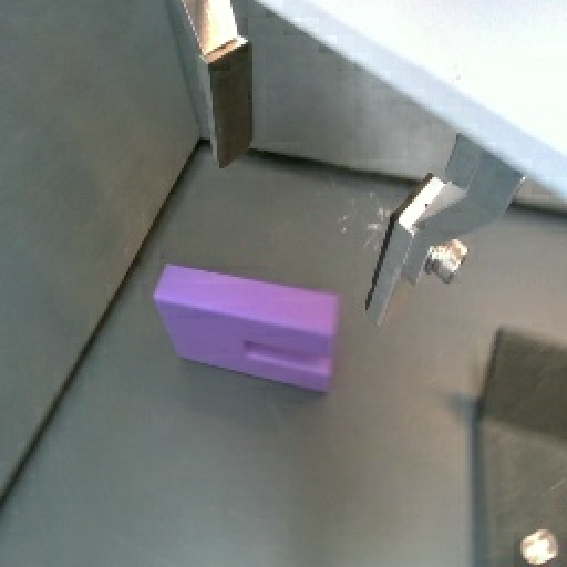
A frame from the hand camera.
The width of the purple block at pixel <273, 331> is 5 cm.
